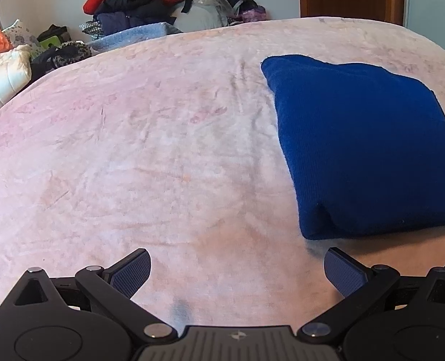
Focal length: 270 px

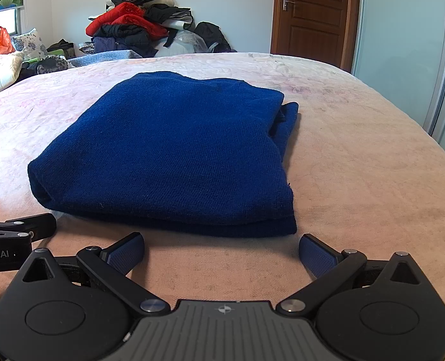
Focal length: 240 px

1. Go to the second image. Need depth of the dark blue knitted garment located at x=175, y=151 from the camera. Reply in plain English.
Looks like 16.2 centimeters.
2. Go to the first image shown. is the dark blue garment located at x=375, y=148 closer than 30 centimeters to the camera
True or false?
True.
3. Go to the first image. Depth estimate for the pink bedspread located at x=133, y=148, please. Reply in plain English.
30.4 centimeters, roughly.
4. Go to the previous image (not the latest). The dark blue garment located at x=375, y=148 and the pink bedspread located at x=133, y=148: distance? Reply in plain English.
About 25.2 centimeters apart.
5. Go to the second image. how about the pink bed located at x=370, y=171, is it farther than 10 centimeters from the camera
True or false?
True.
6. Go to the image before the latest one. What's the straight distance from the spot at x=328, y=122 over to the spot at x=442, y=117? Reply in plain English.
About 15.1 centimeters.
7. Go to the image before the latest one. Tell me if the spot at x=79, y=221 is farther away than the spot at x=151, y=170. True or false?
False.
